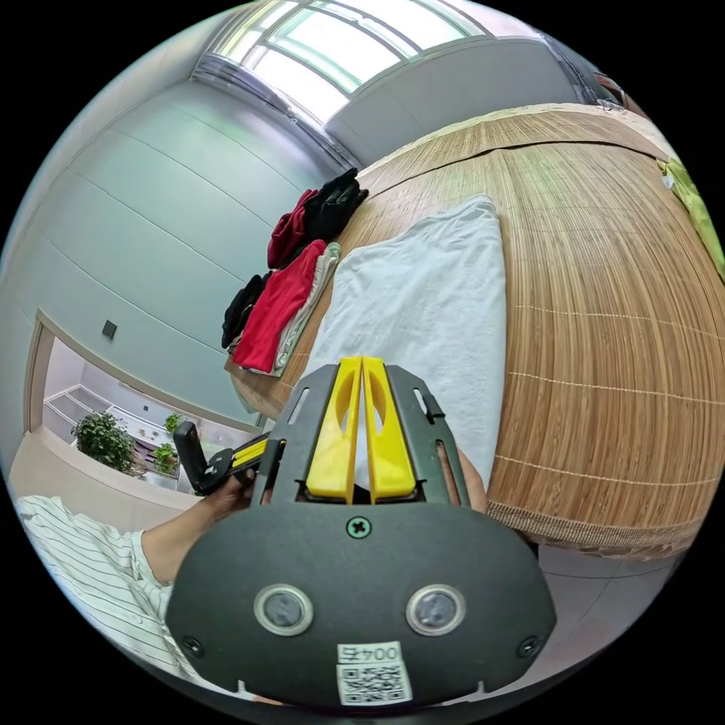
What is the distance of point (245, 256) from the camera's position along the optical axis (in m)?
1.670

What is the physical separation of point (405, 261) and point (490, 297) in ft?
0.666

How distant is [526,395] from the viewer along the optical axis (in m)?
0.171

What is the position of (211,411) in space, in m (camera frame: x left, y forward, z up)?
(1.418, 1.665, -0.385)

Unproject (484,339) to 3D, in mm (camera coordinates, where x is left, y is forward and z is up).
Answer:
(-129, 206, 33)

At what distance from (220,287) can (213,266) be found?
8.41 inches

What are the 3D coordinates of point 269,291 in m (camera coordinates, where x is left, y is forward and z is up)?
(0.382, 0.777, 0.314)

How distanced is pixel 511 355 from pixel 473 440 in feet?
0.333

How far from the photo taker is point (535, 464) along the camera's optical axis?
0.142 meters

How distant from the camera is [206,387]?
5.331 ft

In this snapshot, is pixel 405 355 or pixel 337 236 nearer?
pixel 405 355

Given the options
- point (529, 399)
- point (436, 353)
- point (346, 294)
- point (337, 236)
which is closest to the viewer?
point (529, 399)

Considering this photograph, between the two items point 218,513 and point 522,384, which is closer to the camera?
point 522,384

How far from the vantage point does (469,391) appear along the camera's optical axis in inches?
7.69

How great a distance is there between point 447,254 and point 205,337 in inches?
78.46

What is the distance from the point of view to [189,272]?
1355mm

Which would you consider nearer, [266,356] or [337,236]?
[266,356]

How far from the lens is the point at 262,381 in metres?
0.619

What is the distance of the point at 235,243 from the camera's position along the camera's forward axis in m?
1.573

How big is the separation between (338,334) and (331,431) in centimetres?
30.1

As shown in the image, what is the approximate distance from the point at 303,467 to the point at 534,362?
0.229 m

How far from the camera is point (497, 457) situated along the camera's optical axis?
0.543 ft

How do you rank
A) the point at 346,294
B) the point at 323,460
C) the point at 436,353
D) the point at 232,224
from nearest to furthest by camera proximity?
the point at 323,460, the point at 436,353, the point at 346,294, the point at 232,224
